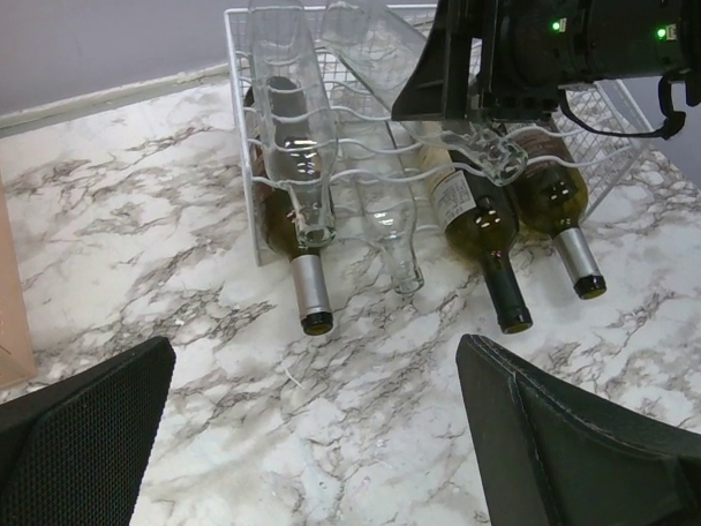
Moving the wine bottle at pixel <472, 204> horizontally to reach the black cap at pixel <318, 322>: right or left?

left

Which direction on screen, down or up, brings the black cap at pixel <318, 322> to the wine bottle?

up

